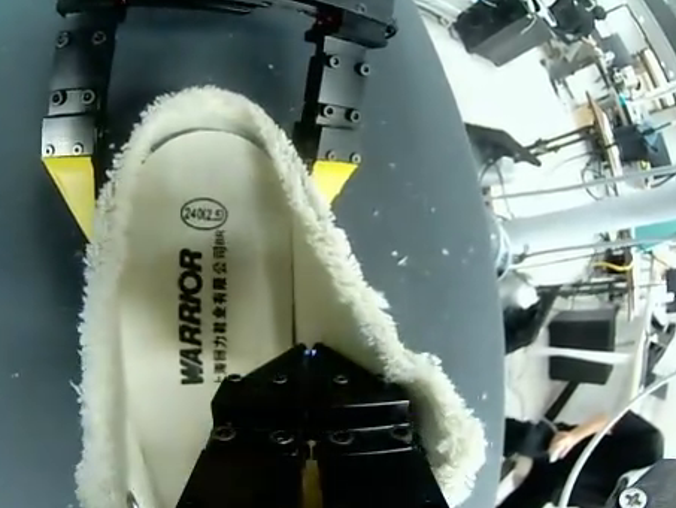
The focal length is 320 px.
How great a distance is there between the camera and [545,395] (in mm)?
1763

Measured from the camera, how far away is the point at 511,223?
0.895 meters

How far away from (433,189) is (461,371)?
0.136 meters

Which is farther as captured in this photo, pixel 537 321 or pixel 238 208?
pixel 537 321

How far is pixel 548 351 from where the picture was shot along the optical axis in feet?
5.270

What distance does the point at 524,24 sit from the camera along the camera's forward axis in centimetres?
126.7

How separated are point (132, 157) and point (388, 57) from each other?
8.09 inches

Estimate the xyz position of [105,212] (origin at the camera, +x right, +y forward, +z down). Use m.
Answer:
(-0.072, 0.078, -0.012)

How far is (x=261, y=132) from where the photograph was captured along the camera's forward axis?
0.098 metres

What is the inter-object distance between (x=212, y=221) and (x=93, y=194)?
0.141 ft

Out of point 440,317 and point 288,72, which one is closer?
point 288,72

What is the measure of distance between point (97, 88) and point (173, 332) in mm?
82

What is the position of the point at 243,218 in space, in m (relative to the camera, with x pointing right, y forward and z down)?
(-0.031, 0.102, -0.012)

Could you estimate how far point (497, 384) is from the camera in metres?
0.243

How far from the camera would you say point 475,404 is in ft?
0.733

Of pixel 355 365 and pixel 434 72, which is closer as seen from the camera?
pixel 355 365

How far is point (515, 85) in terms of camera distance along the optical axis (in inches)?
83.83

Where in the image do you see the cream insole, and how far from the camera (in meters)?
(218,302), 0.098 meters
